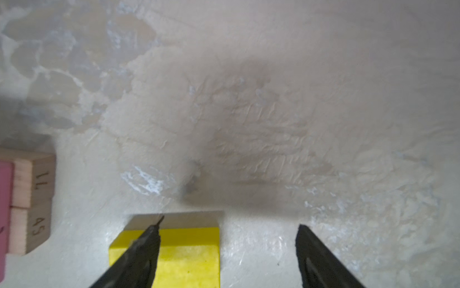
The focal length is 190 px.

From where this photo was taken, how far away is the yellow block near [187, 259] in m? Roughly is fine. The yellow block near [187, 259] is at a depth of 0.11 metres.
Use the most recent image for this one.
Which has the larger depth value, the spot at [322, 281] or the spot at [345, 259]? Of the spot at [322, 281] and the spot at [345, 259], the camera is farther from the spot at [345, 259].
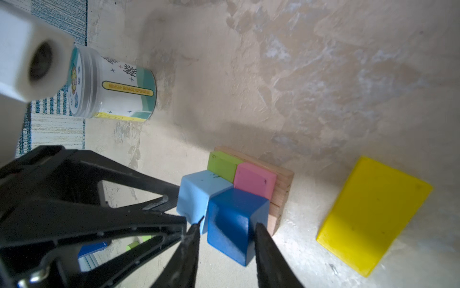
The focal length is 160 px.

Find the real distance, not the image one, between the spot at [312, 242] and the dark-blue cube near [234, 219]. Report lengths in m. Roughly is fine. distance from the spot at [312, 242] to the dark-blue cube near [234, 219] is roughly 0.08 metres
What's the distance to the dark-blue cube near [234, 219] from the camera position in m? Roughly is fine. The dark-blue cube near [234, 219] appears at a camera distance of 0.09 metres.
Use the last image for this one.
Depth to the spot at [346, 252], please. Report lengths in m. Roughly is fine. The distance between the lens and the spot at [346, 252] is 0.10 metres.
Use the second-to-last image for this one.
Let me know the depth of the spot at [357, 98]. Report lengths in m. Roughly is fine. Measured from the camera, the spot at [357, 98] is 0.11 metres away.
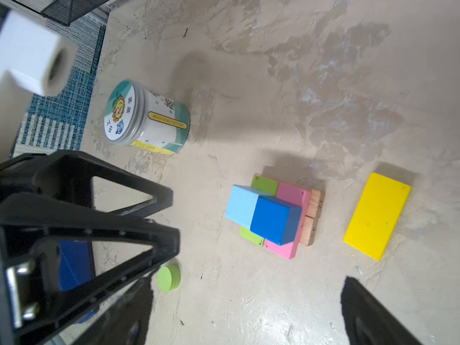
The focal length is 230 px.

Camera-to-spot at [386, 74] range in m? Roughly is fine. From the look of it, the spot at [386, 74] is 0.20 metres from the camera.
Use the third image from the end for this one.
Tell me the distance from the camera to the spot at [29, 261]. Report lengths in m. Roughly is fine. The camera sees the spot at [29, 261] at a depth of 0.12 metres.
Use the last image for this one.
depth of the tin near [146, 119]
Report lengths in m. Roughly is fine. The distance from the camera to the tin near [146, 119] is 0.30 metres.
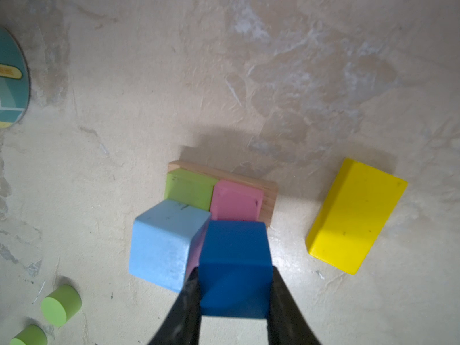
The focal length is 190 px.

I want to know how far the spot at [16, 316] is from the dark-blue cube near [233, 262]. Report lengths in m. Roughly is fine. The distance separating the spot at [16, 316] and the dark-blue cube near [233, 262] is roughly 0.32 metres.
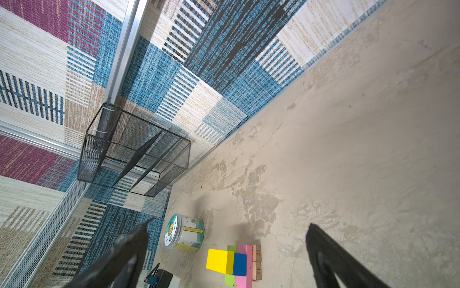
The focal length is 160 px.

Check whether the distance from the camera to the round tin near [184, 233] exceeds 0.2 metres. yes
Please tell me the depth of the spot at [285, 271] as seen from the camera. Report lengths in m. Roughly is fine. The estimated depth of the spot at [285, 271] from the camera is 0.26 metres.
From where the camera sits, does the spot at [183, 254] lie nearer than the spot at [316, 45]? no
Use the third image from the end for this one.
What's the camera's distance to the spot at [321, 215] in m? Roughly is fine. Along the camera's viewing axis, the spot at [321, 215] is 0.22 metres out.
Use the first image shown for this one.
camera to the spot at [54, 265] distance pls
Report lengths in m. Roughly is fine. In camera coordinates, the spot at [54, 265] has a depth of 0.12 metres.
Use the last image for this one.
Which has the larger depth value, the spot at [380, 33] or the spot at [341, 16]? As for the spot at [380, 33] and the spot at [341, 16], the farther away is the spot at [341, 16].
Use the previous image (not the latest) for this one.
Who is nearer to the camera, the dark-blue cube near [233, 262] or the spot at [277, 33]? Weighing the dark-blue cube near [233, 262] against the spot at [277, 33] for camera distance, the nearer is the dark-blue cube near [233, 262].
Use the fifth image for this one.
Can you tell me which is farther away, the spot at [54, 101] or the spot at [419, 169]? Of the spot at [54, 101] and the spot at [419, 169], the one farther from the camera is the spot at [54, 101].
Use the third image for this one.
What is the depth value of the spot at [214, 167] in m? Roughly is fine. The camera depth at the spot at [214, 167] is 0.31 metres.
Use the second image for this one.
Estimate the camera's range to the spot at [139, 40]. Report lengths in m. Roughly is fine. The distance between the lens and the spot at [139, 40] is 0.28 metres.
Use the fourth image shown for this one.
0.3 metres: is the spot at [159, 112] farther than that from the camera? no
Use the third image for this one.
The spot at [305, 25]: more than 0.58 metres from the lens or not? no
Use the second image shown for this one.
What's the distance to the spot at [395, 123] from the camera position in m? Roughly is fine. The spot at [395, 123] sits 0.10 metres from the camera.
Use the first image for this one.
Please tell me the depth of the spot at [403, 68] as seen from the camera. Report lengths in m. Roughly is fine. The distance between the lens and the spot at [403, 68] is 0.11 metres.
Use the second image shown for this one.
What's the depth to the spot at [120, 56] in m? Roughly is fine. The spot at [120, 56] appears at a camera distance of 0.32 metres.
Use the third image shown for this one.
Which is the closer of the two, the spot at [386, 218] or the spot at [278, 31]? Of the spot at [386, 218] and the spot at [278, 31], the camera is closer to the spot at [386, 218].
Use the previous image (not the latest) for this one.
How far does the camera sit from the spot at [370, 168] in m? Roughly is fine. The estimated depth of the spot at [370, 168] from the camera is 0.10 metres.
